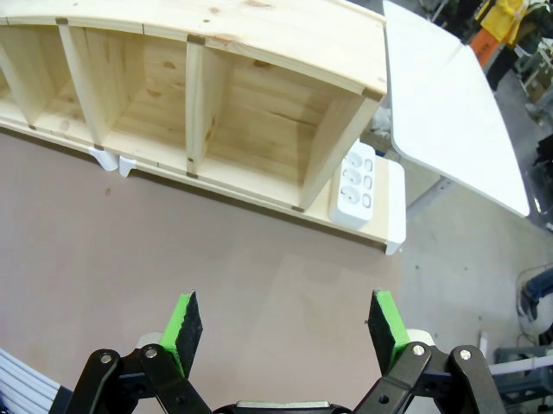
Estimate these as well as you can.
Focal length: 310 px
In terms of distance to the camera, between point (305, 250) and point (422, 186) the larger belongs to point (422, 186).
Point (75, 196) lies at a distance from point (236, 176) of about 12.3 inches.
distance from point (217, 165) to point (160, 45) is roughly 10.0 inches
In camera coordinates, point (217, 165) has a depth of 20.7 inches.
